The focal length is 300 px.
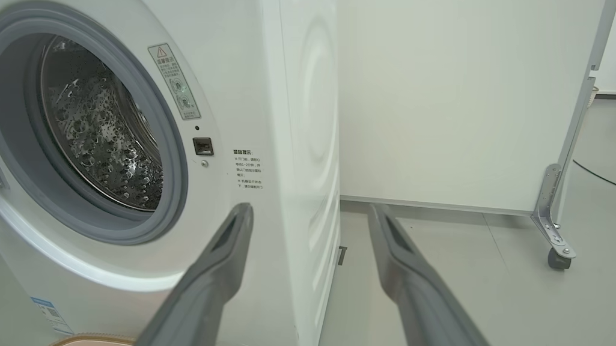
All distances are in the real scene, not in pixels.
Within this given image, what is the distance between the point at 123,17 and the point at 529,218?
1.17m

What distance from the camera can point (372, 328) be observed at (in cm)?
61.9

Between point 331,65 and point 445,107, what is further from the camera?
point 445,107

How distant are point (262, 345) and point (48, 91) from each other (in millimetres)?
525

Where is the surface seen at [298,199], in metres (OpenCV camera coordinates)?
(-0.014, 0.035, 0.389)

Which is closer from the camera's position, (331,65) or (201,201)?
(201,201)

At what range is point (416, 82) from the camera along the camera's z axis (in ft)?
2.68

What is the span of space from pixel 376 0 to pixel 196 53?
2.069 feet

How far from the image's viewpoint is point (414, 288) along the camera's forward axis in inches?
3.00

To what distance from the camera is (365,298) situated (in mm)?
698

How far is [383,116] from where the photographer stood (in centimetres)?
86.8

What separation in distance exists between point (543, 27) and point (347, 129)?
0.51 metres

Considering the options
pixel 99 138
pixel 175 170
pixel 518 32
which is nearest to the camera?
pixel 175 170

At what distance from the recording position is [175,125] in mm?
343

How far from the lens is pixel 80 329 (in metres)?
0.56

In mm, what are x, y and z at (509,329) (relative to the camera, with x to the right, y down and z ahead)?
(434, 334, 597)

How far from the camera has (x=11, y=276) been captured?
808mm

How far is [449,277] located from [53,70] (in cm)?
91.9

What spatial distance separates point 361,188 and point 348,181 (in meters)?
0.05

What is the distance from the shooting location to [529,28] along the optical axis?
2.364 ft

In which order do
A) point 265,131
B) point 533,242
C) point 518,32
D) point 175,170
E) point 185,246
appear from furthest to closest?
1. point 533,242
2. point 518,32
3. point 185,246
4. point 175,170
5. point 265,131

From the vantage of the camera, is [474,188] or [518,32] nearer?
[518,32]

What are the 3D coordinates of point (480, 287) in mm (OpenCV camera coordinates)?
(428, 283, 710)
